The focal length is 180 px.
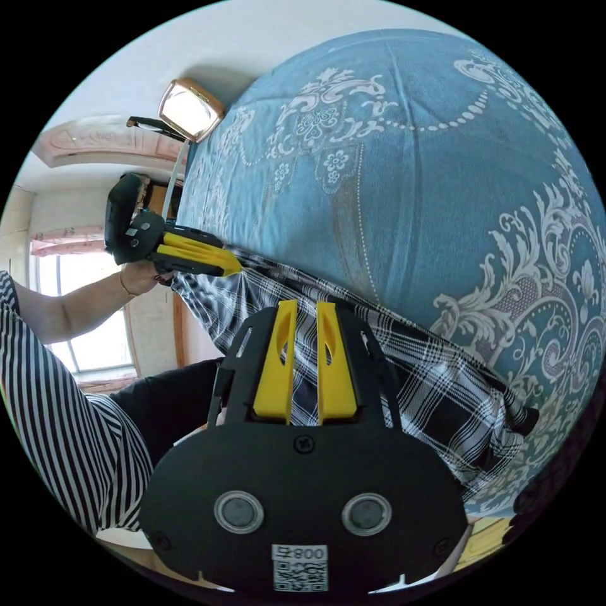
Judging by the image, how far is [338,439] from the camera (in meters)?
0.045

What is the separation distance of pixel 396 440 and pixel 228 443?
0.054m

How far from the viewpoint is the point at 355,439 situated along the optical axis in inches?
1.77

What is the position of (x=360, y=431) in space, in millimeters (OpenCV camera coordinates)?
(19, 39, 47)

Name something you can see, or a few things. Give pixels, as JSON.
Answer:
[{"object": "checkered pants", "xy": [404, 372]}]

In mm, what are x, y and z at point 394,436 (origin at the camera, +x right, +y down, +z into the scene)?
(31, 42, 44)

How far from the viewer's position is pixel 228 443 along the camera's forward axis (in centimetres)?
4.3

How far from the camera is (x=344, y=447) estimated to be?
4.3 cm

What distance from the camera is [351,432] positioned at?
0.047 m

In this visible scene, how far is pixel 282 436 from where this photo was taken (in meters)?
0.046

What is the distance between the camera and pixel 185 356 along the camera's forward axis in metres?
2.665

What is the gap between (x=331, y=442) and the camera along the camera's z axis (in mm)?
44
